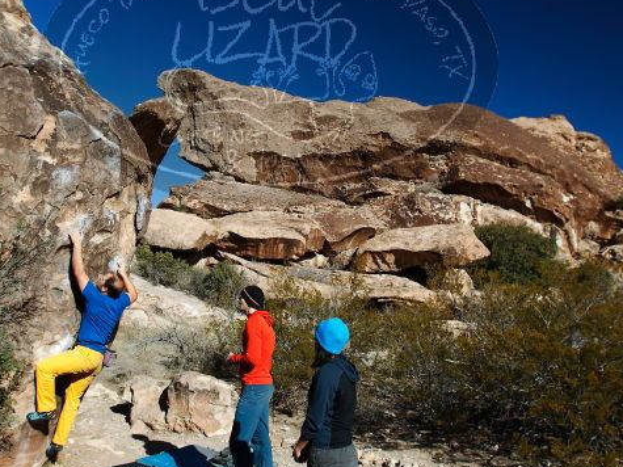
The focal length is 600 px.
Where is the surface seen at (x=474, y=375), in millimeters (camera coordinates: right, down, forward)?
(1782, 1563, 6912)

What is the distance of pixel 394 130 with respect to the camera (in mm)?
22380

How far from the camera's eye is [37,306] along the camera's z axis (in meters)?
4.06

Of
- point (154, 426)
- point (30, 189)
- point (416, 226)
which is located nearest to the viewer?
point (30, 189)

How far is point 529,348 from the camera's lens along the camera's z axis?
21.1 feet

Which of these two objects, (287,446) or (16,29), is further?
(287,446)

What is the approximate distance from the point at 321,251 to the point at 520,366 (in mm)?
11640

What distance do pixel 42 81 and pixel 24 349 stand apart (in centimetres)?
194

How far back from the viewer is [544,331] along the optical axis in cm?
700

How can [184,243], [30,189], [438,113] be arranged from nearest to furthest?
[30,189] → [184,243] → [438,113]

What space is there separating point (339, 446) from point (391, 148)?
19.6m

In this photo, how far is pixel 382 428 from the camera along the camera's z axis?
713cm

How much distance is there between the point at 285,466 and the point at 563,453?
242cm

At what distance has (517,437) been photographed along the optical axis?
20.4ft

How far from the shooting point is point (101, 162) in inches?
176

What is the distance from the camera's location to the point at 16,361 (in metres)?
3.84

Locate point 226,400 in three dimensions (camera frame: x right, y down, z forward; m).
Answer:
(-0.89, 1.73, 6.32)

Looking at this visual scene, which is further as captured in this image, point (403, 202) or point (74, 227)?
point (403, 202)

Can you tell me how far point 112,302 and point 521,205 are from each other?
2019 centimetres

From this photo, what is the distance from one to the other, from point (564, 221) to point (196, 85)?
46.7 feet

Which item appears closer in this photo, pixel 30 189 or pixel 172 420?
pixel 30 189

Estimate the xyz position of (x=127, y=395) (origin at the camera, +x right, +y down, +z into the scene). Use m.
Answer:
(-2.08, 1.82, 6.79)

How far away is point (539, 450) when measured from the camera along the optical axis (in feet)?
20.5
